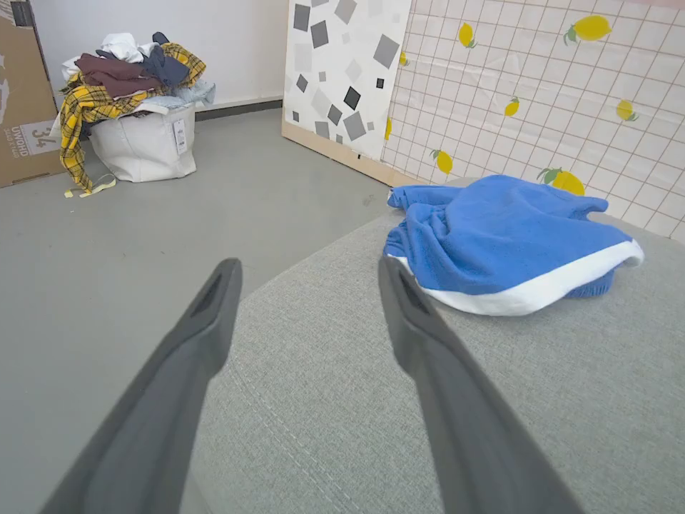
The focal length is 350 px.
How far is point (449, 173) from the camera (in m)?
1.084
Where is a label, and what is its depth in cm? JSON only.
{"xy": [178, 123], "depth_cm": 116.4}
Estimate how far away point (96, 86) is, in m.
0.999
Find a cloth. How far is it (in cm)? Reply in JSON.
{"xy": [501, 248], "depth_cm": 26.6}
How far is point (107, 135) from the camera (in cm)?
112.2
